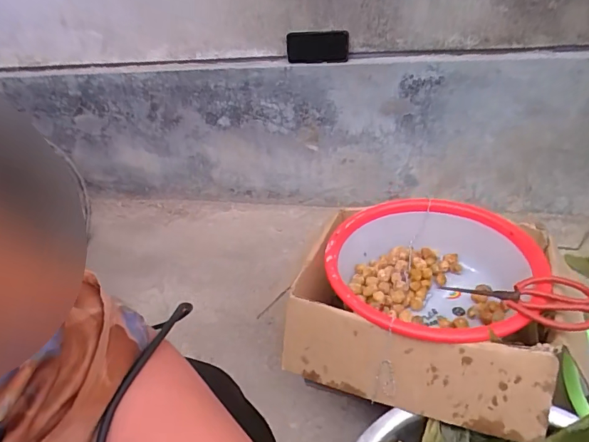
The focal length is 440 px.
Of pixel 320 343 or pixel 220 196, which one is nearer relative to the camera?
pixel 320 343

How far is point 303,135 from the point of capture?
4.223 ft

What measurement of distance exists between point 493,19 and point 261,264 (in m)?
0.868

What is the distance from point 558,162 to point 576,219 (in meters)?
0.216

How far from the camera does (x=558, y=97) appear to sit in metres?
1.134

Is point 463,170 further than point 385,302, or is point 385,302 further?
point 463,170

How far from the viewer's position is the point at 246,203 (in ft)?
4.735

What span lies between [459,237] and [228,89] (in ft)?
2.385

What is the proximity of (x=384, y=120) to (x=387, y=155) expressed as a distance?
11.1 centimetres

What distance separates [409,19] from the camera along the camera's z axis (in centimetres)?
112.6

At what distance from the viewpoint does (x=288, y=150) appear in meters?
1.331

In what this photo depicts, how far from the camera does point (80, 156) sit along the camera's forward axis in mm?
1495

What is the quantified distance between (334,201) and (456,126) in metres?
0.416

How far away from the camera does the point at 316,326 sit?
2.372 feet

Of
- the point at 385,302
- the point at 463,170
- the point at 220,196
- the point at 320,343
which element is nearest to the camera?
the point at 320,343

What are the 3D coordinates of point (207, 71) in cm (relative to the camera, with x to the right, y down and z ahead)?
(-24.3, -41.7, 122.5)

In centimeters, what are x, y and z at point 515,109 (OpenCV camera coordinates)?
(59.2, -29.9, 117.7)

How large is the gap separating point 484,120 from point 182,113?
86.0 cm

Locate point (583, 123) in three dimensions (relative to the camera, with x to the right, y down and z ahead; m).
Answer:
(0.760, -0.256, 1.153)

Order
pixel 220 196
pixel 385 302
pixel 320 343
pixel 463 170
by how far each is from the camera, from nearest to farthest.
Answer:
1. pixel 320 343
2. pixel 385 302
3. pixel 463 170
4. pixel 220 196

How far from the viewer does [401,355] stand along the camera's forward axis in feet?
2.192

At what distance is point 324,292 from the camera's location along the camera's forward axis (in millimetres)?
837
